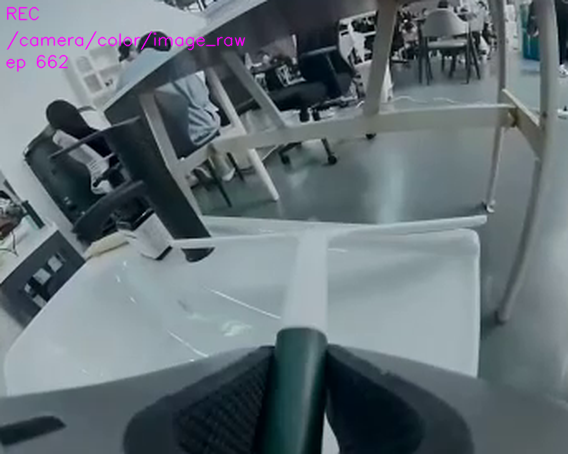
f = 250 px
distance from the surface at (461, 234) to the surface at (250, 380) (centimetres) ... 19
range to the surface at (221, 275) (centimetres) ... 27
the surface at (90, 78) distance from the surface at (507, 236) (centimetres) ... 407
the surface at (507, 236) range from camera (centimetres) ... 63
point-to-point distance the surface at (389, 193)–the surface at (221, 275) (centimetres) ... 94
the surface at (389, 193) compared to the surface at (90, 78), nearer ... surface at (389, 193)
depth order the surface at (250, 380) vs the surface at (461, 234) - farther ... surface at (461, 234)
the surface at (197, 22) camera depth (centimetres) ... 356
